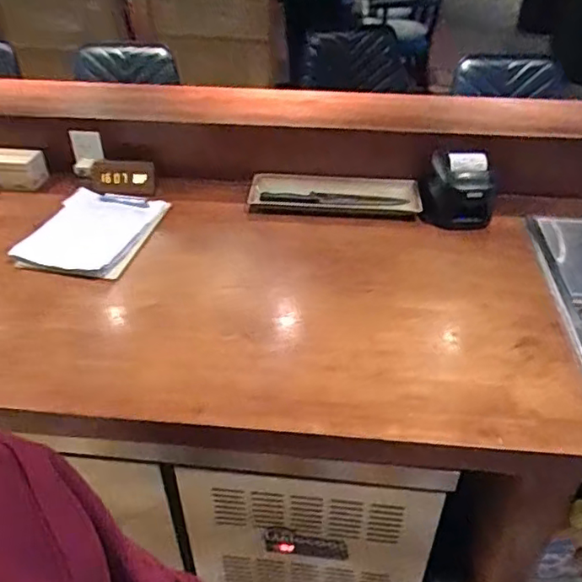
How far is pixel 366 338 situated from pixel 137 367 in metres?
0.388

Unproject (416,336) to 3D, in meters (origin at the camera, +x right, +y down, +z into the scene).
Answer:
(0.217, 0.078, 1.006)

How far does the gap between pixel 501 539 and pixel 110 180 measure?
1.131 metres

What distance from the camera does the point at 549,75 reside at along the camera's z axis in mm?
1989

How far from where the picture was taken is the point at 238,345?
981 millimetres

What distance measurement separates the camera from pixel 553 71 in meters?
1.984

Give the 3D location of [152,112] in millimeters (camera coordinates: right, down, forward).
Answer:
(-353, -454, 1475)

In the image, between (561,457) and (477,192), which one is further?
(477,192)

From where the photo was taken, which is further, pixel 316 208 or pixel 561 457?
pixel 316 208

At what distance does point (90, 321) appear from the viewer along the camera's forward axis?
3.430 feet

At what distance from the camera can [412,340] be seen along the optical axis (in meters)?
0.999

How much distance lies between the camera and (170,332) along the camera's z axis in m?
1.010

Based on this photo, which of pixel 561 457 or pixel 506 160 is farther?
pixel 506 160

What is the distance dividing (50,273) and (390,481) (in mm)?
748

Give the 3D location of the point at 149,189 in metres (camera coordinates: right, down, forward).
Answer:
(-0.361, -0.259, 1.480)

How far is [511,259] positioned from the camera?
116.5 centimetres

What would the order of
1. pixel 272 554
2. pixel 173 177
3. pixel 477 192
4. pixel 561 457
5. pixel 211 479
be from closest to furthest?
pixel 561 457, pixel 211 479, pixel 272 554, pixel 477 192, pixel 173 177

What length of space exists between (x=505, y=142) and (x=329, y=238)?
430 mm

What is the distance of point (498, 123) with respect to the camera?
135.6 cm

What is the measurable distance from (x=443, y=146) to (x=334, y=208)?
0.905 ft

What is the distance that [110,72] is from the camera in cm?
223.1

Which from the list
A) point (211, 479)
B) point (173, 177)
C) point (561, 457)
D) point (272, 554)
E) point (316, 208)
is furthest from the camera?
point (173, 177)

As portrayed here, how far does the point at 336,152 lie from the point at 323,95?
151 mm
